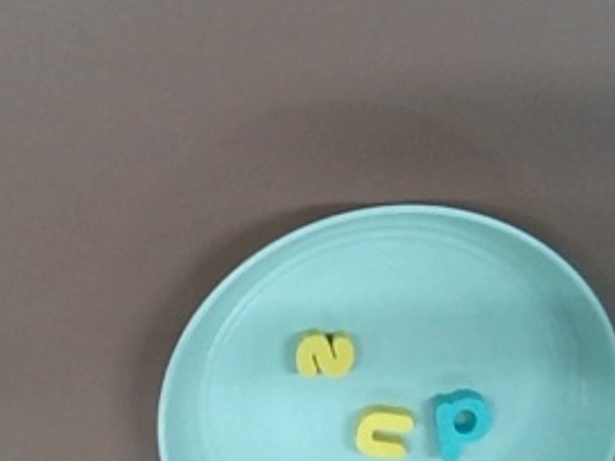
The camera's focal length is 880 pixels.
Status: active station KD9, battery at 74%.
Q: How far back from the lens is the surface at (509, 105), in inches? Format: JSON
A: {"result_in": 14.2}
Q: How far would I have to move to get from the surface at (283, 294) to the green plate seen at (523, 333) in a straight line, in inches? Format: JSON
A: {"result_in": 4.2}
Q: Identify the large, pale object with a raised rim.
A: It is a pale green-blue plate.
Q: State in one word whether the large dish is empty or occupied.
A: Occupied
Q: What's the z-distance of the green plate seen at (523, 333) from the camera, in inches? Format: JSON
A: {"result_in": 15.1}
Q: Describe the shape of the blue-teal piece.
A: It is shaped like a lowercase letter p.
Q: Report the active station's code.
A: The active station is KD9.
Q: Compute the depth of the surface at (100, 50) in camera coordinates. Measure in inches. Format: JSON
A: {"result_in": 13.3}
